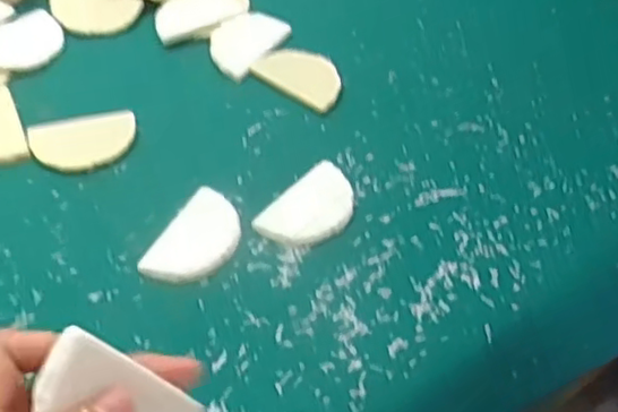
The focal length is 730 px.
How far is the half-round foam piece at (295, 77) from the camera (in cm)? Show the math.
Endpoints: (257, 60), (335, 104)
Actual size ≈ 6.7 cm
Size in the image = √((335 − 257)² + (104 − 60)²) = 90 px
Distance = focal length × actual size ÷ size in the image = 730 × 6.7 ÷ 90 = 54.3 cm
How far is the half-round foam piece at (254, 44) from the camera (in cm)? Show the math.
Endpoints: (222, 73), (281, 20)
Actual size ≈ 6.1 cm
Size in the image = √((281 − 222)² + (73 − 20)²) = 79 px
Distance = focal length × actual size ÷ size in the image = 730 × 6.1 ÷ 79 = 56.4 cm
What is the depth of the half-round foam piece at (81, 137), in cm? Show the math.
Endpoints: (30, 151), (136, 132)
Actual size ≈ 7.3 cm
Size in the image = √((136 − 30)² + (151 − 132)²) = 108 px
Distance = focal length × actual size ÷ size in the image = 730 × 7.3 ÷ 108 = 49.3 cm
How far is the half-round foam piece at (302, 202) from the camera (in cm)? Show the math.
Endpoints: (261, 235), (340, 169)
Actual size ≈ 6.6 cm
Size in the image = √((340 − 261)² + (235 − 169)²) = 103 px
Distance = focal length × actual size ÷ size in the image = 730 × 6.6 ÷ 103 = 46.8 cm
